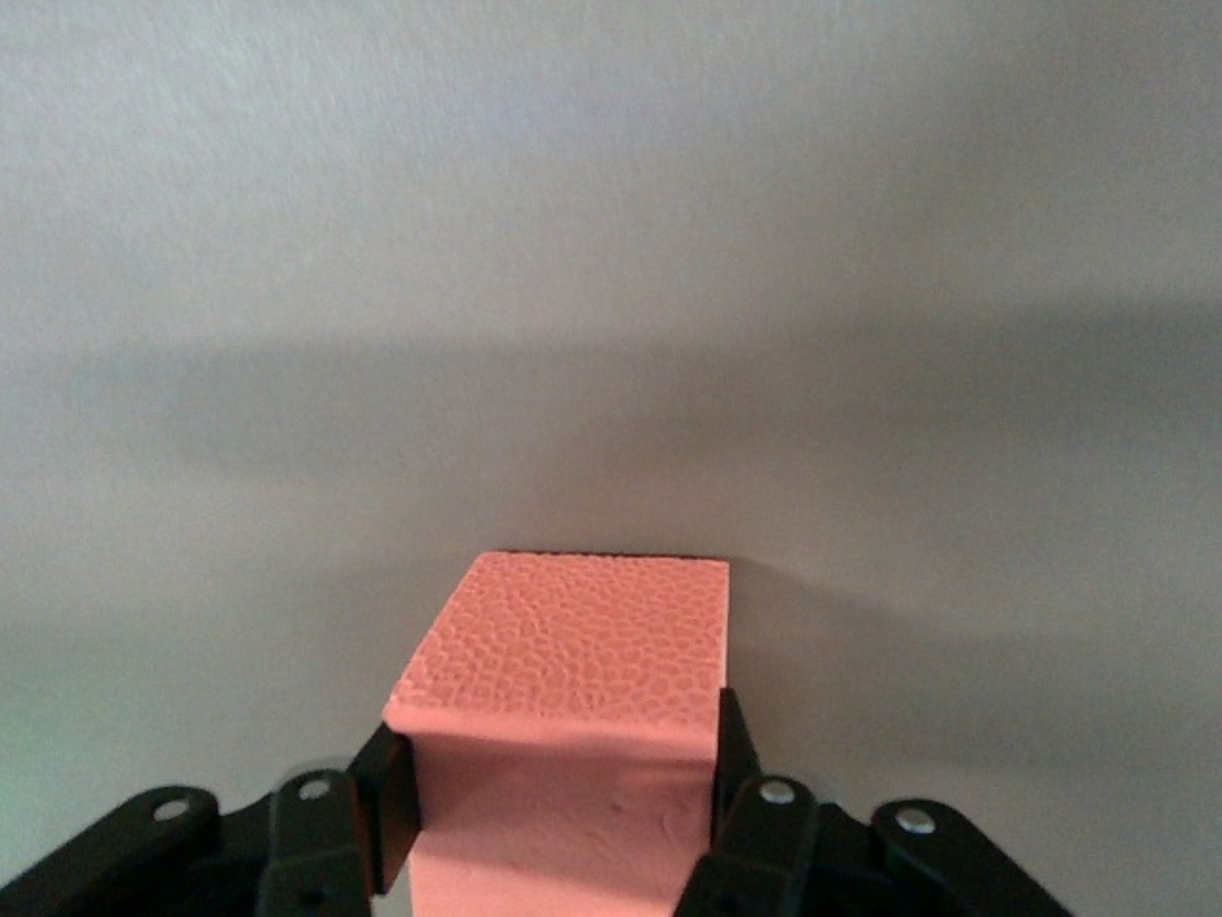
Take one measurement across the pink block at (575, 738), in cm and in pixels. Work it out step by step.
Physical size ≈ 5.3 cm
Edges: (401, 732), (714, 743)
Size in pixels = sqrt((714 - 401)^2 + (743 - 732)^2) = 313 px
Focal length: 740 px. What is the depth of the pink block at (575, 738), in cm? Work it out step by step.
Depth = focal length * physical size / size in pixels = 740 * 5.3 / 313 = 12.5 cm
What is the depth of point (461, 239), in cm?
15.4
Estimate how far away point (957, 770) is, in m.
0.182
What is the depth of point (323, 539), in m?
0.182
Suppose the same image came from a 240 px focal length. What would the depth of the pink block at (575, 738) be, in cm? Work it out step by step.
Depth = focal length * physical size / size in pixels = 240 * 5.3 / 313 = 4.1 cm
